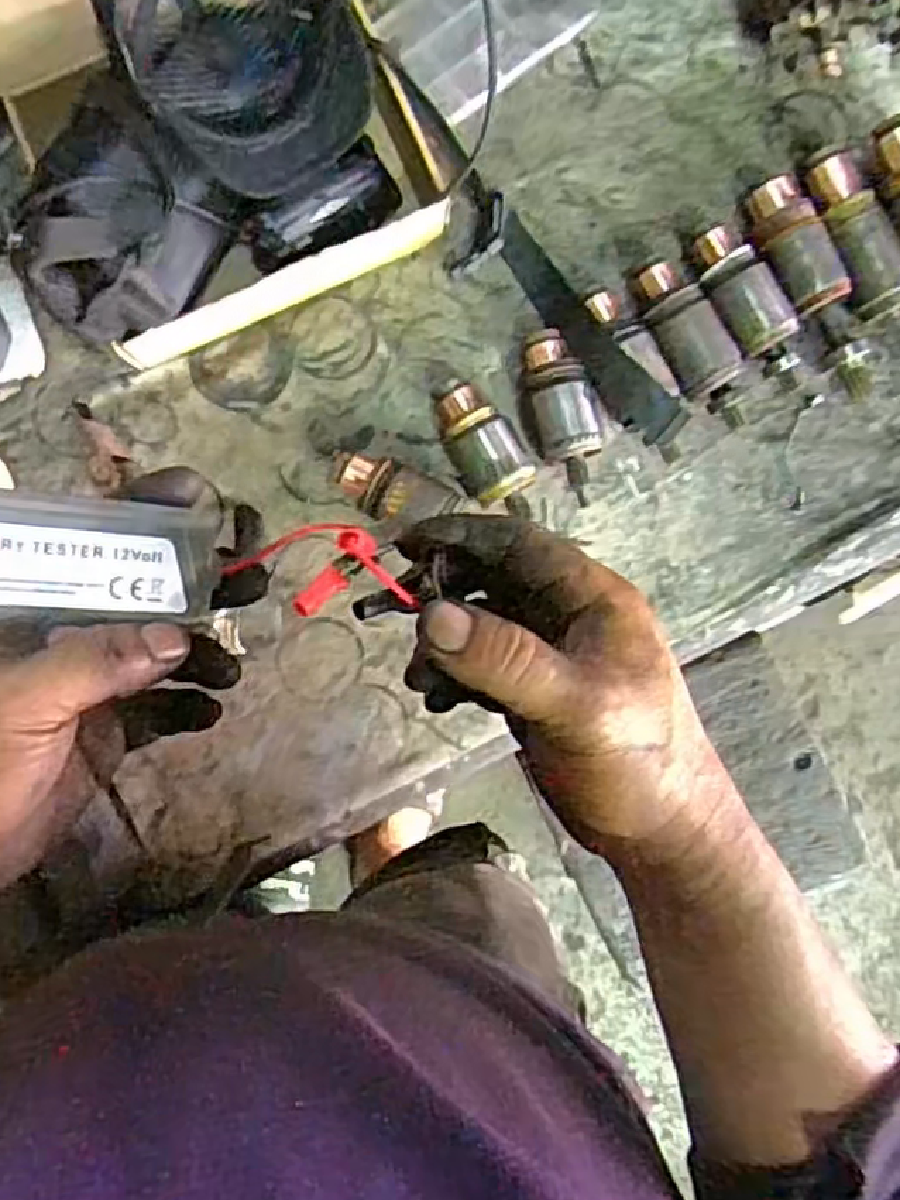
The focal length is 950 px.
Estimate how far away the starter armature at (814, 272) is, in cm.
77.0
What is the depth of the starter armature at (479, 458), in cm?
75.3
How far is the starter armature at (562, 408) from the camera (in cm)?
75.1
